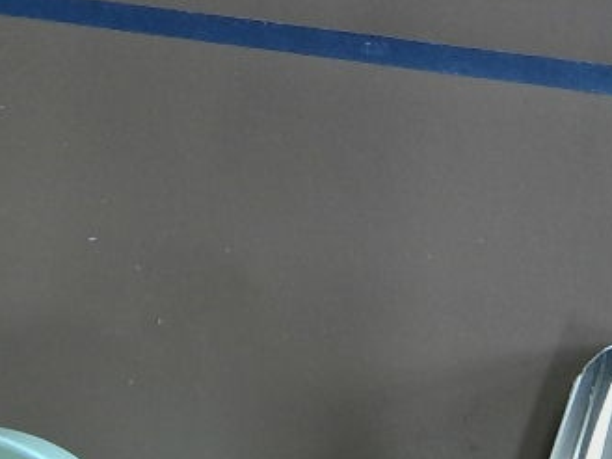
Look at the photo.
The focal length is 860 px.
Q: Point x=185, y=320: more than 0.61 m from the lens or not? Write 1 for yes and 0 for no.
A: 0
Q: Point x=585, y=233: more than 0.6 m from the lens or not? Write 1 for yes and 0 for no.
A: 0
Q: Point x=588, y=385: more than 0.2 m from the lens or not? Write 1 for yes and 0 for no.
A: 1
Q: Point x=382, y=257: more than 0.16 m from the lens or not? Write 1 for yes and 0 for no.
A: 1
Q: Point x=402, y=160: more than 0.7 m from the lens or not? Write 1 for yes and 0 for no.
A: 0
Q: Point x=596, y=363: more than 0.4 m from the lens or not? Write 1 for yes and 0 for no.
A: 0
